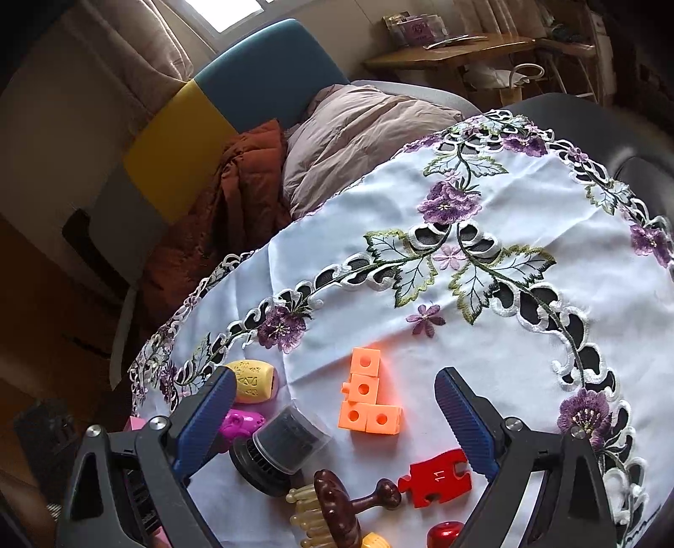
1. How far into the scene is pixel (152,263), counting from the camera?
0.669 m
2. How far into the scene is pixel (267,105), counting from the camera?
0.598 m
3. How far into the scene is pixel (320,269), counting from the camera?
0.272 m
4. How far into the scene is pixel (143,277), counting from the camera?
0.695 m
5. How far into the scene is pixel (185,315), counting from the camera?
0.383 m
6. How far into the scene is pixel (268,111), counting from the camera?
0.609 m
